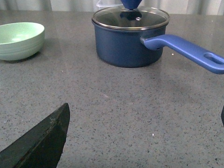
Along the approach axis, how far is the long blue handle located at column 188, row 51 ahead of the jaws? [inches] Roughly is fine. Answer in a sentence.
Moving straight along its axis, the tool tip reaches the level of the long blue handle located at column 188, row 51 after 6 in.
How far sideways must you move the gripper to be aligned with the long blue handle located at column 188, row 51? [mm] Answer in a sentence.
For the fingers to line up with the long blue handle located at column 188, row 51, the hand should shift 75 mm to the right.
